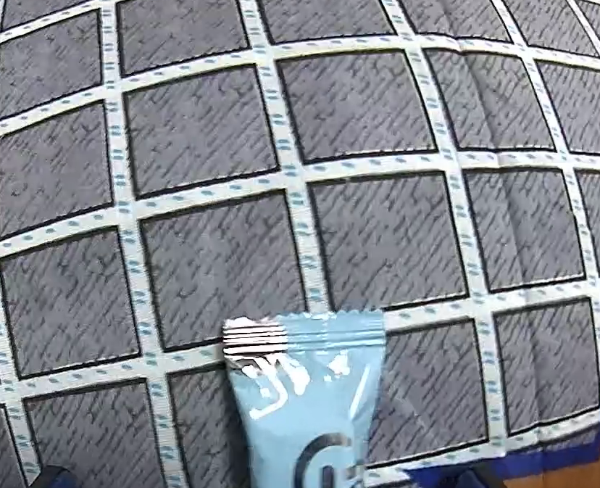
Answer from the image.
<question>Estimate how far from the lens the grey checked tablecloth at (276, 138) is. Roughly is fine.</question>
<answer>approx. 0.12 m</answer>
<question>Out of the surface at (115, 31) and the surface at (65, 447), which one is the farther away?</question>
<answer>the surface at (115, 31)</answer>
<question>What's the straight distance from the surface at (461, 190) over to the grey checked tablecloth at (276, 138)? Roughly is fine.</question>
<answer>approx. 0.05 m</answer>
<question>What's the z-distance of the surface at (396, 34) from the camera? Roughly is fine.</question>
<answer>approx. 0.13 m</answer>
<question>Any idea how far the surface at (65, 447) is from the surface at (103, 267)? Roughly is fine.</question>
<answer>approx. 0.05 m</answer>
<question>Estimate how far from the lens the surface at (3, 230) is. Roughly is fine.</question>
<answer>approx. 0.11 m</answer>
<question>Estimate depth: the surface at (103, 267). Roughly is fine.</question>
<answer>approx. 0.11 m</answer>
